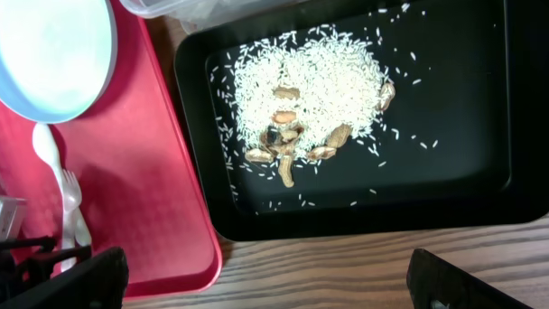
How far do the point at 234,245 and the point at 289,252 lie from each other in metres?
0.060

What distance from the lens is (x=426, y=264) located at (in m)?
0.086

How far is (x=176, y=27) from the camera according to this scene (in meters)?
0.280

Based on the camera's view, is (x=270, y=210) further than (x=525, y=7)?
Yes

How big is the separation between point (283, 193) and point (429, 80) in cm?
16.2

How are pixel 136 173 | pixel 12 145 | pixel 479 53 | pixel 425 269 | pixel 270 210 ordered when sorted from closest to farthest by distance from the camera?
pixel 425 269, pixel 479 53, pixel 270 210, pixel 136 173, pixel 12 145

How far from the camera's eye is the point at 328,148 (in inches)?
10.56

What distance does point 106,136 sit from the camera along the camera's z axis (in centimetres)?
32.1

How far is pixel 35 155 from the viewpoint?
1.145ft

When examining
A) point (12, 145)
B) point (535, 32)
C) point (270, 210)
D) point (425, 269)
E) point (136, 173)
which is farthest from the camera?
point (12, 145)

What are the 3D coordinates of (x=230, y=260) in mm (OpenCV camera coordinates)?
(-49, 118, 323)

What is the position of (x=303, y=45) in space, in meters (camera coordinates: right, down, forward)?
(0.025, -0.095, 0.255)

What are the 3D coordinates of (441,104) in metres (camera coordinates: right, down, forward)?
(0.138, -0.041, 0.243)

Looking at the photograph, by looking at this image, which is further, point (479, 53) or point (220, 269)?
point (220, 269)

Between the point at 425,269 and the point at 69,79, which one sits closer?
the point at 425,269

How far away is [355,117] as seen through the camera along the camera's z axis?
0.258m

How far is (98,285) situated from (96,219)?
325 millimetres

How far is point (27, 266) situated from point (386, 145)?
355 mm

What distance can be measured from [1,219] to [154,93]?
0.183 m

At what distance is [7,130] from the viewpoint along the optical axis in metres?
0.349

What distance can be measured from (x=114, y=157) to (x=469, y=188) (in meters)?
0.356

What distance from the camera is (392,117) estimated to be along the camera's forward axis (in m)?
0.253

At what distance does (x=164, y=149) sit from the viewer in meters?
0.310
